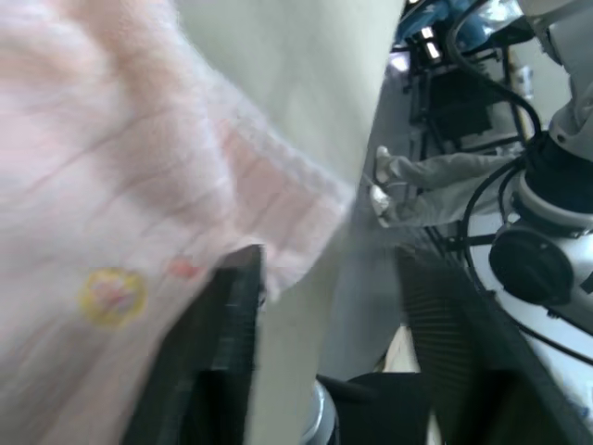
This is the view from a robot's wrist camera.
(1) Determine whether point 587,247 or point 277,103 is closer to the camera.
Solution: Point 277,103
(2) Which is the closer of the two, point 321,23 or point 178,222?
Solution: Point 178,222
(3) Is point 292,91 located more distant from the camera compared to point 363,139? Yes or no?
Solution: No
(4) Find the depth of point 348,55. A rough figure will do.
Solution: 34 cm
